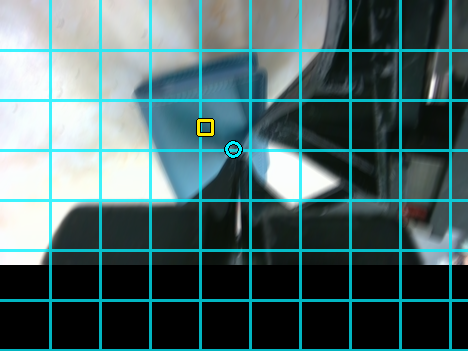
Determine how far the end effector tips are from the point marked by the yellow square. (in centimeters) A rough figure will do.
4
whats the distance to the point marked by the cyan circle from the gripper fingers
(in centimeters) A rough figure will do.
1
